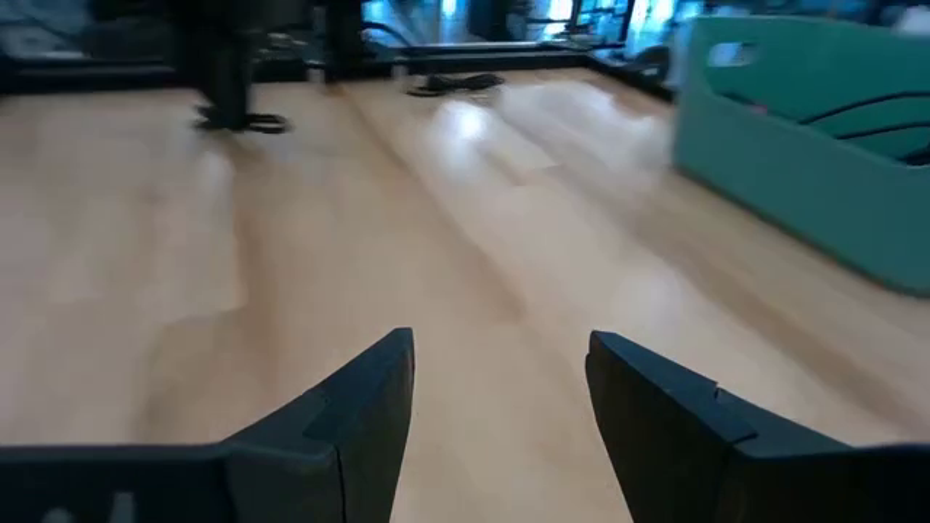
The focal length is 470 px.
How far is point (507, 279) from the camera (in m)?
0.285
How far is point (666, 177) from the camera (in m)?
0.427
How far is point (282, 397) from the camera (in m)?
0.205
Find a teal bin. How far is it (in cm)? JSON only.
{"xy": [829, 186], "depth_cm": 31.0}
